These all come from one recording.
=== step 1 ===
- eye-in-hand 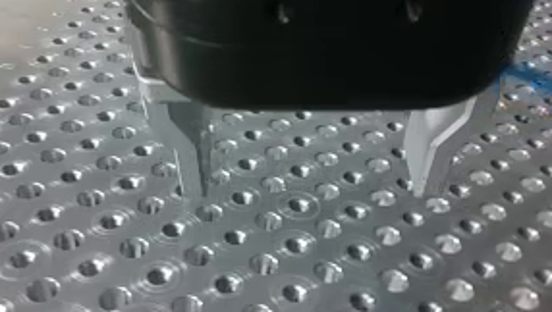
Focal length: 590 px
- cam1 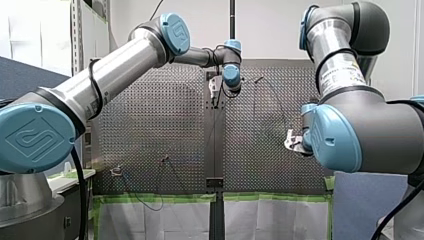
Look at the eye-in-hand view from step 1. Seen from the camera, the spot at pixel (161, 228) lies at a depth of 0.188 metres.
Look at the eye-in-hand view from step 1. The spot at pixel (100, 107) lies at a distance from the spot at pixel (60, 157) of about 0.035 metres.
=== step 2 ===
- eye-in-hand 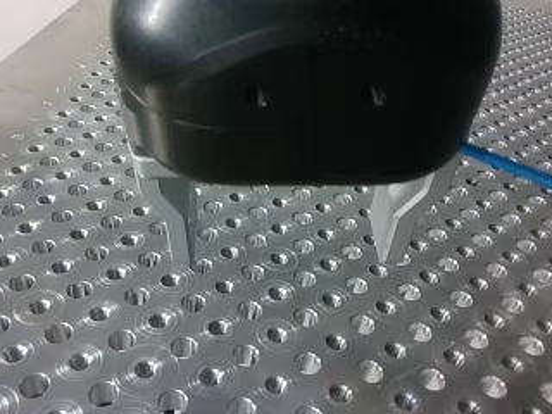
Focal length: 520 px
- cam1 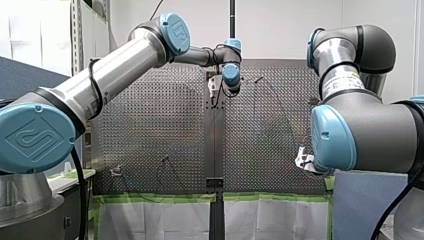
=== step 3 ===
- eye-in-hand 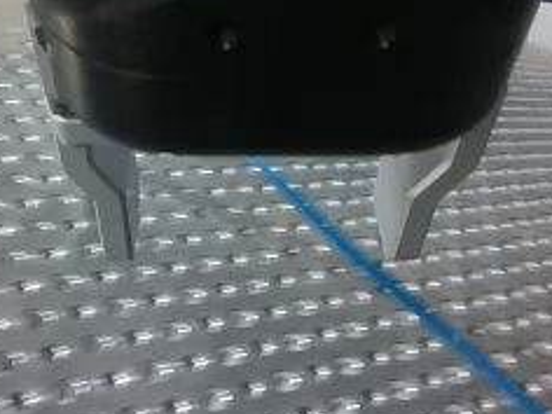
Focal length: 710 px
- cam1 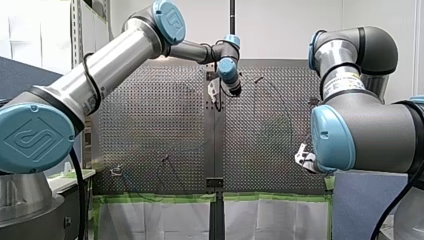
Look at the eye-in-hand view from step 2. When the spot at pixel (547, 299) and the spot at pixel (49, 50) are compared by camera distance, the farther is the spot at pixel (49, 50).
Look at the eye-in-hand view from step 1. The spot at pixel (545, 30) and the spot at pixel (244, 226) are 0.266 metres apart.
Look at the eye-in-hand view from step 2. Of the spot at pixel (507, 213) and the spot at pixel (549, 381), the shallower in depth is the spot at pixel (549, 381).
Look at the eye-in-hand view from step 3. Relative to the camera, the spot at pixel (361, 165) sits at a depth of 0.382 metres.
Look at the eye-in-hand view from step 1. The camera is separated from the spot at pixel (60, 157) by 0.214 metres.
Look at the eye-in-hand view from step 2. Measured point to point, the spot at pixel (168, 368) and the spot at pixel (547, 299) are 0.150 metres apart.
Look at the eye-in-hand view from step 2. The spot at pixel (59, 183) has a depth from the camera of 0.230 metres.
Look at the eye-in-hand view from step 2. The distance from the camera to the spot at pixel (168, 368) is 0.159 metres.
